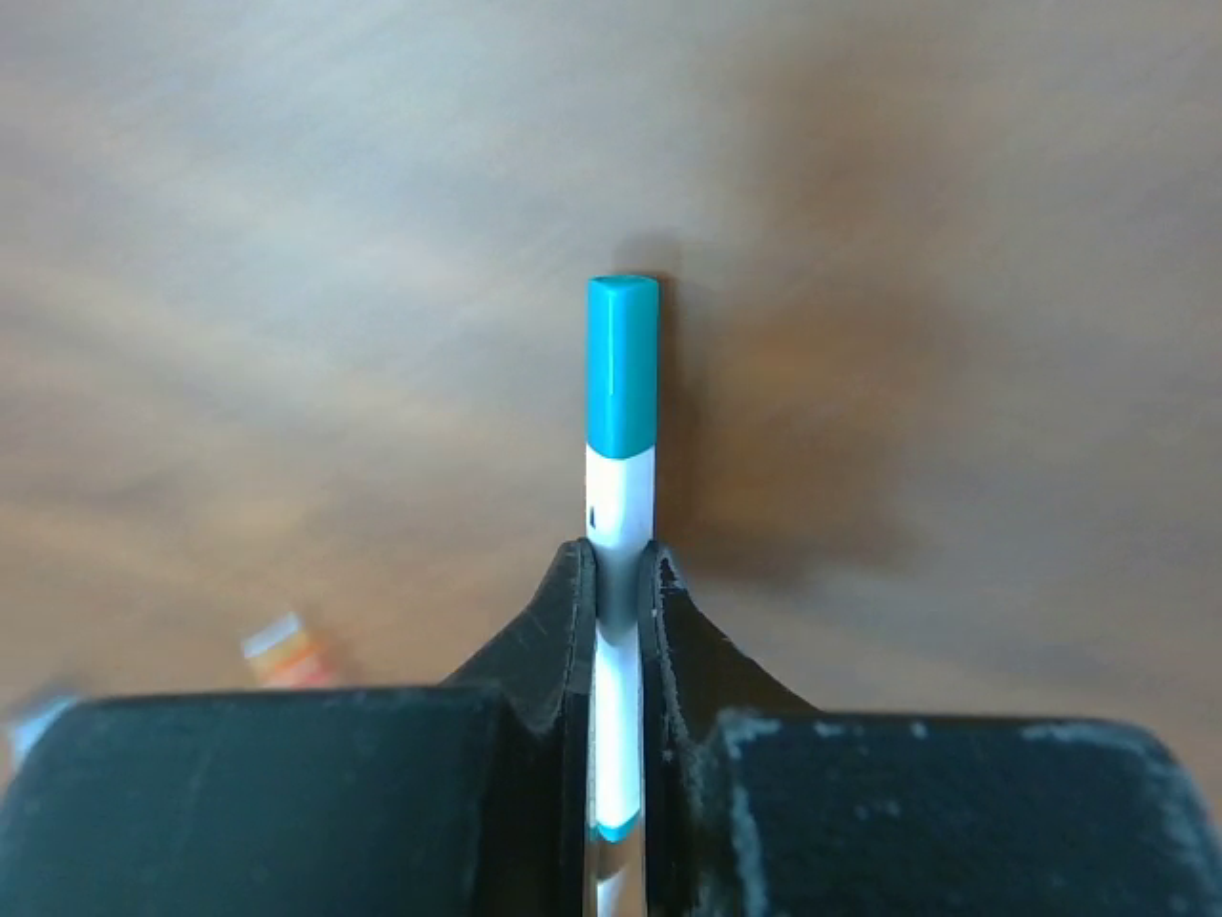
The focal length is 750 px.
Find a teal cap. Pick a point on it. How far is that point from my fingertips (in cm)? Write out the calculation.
Where the fingertips would meet: pixel (619, 560), depth ≈ 14.9 cm
Teal cap: pixel (621, 333), depth ≈ 12.1 cm
Forward = object depth - fingertip depth = 12.1 - 14.9 = -2.8 cm
Right of the fingertips ≈ 0.1 cm
Down from the fingertips ≈ -4.0 cm
Total distance = √(forward² + right² + down²) = √((-2.8)² + 0.1² + (-4.0)²) = 4.9 cm
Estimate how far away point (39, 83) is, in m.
0.153
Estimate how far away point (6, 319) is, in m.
0.181
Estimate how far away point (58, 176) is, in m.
0.161
